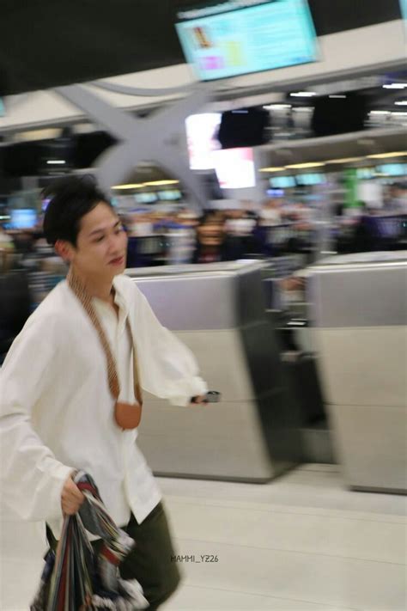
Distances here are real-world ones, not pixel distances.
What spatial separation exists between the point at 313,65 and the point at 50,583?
50.6ft

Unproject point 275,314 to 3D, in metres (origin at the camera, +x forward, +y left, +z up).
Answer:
(5.34, -0.47, -0.06)

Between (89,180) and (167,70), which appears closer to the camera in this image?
(89,180)

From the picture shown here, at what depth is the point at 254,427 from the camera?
488 cm

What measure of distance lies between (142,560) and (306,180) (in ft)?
75.0

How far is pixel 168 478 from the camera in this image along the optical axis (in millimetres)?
5223

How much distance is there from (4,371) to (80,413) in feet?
0.66

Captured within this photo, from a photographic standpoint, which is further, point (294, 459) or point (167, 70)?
point (167, 70)

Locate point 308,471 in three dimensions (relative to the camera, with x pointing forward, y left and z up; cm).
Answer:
(513, -66, -103)

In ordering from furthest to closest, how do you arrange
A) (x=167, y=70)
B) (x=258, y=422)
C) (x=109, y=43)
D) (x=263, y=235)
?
(x=167, y=70)
(x=109, y=43)
(x=263, y=235)
(x=258, y=422)

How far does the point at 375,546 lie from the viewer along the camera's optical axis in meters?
3.75

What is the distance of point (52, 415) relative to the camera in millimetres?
1927

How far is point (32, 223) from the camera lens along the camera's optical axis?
2644 centimetres

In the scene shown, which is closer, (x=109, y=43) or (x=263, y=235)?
(x=263, y=235)

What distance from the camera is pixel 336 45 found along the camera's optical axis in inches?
611

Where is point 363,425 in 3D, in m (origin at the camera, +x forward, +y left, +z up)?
(4.45, -0.87, -0.65)

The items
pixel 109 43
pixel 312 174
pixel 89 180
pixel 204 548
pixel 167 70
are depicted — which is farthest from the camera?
pixel 312 174

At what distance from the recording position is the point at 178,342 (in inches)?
90.3

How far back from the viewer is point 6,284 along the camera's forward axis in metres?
5.89

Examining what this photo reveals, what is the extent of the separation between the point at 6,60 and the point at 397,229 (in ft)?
30.0

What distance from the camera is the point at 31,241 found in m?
10.5

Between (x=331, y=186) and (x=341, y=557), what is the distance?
38.8 ft

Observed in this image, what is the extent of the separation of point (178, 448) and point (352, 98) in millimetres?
14130
